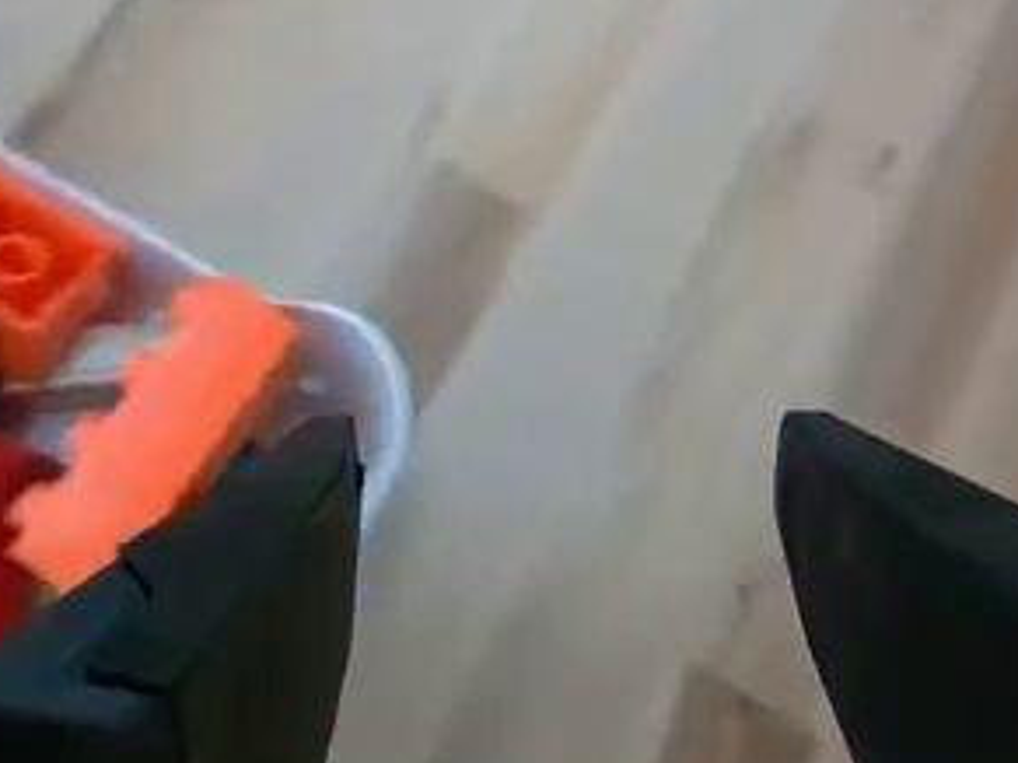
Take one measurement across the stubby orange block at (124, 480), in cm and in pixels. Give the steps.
True size ≈ 6.6 cm
Opposite edges: (47, 579), (264, 301)
Apparent size = √((264 − 47)² + (579 − 301)²) = 353 px
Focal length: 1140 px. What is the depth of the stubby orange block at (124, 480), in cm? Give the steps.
Distance = focal length × true size / apparent size = 1140 × 6.6 / 353 = 21.3 cm
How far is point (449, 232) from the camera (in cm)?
31.3
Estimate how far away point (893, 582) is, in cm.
8.3
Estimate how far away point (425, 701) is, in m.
0.279
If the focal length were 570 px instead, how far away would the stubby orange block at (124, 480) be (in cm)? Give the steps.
Distance = focal length × true size / apparent size = 570 × 6.6 / 353 = 10.7 cm
